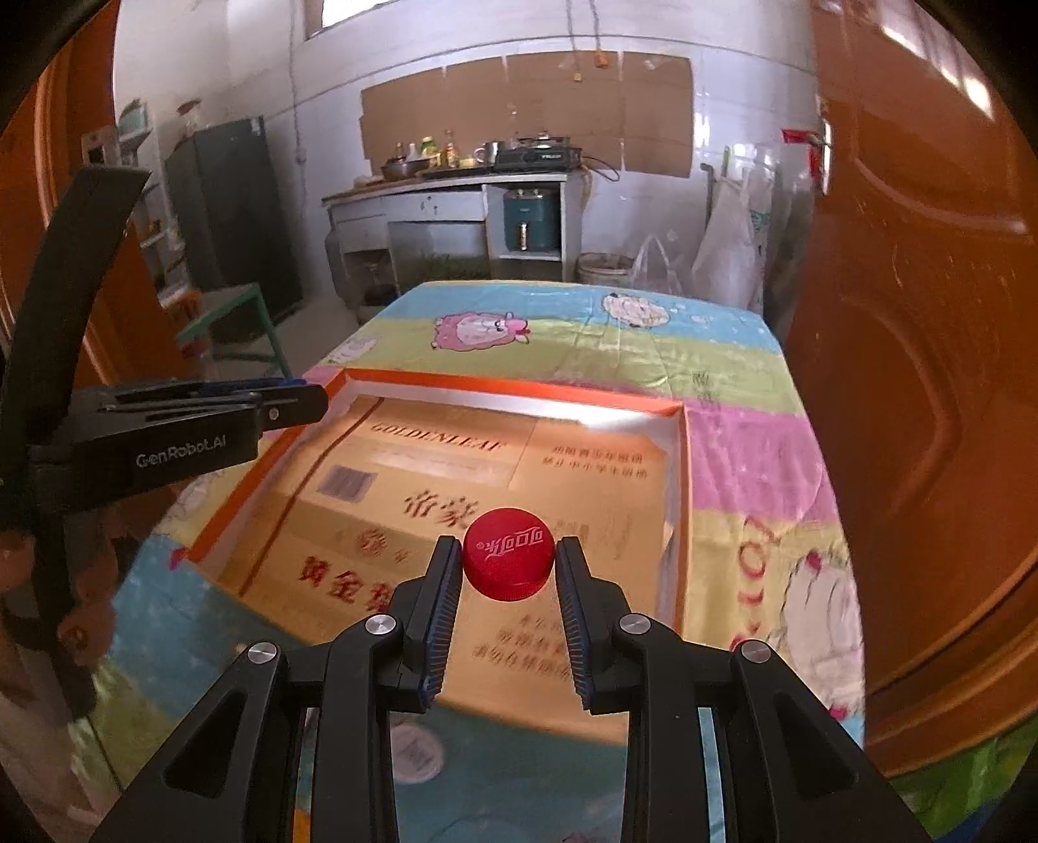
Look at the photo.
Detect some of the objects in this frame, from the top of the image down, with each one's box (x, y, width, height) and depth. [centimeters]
1. dark refrigerator: [165, 117, 137, 225], 154.0 cm
2. black gas stove: [494, 134, 88, 38], 121.9 cm
3. metal pot: [474, 140, 31, 26], 161.8 cm
4. metal pot: [381, 158, 49, 24], 147.6 cm
5. white plastic bag: [690, 166, 83, 149], 109.0 cm
6. white plastic bag: [628, 234, 54, 62], 112.5 cm
7. trash bucket: [577, 252, 56, 35], 163.3 cm
8. green stool: [176, 283, 116, 95], 117.3 cm

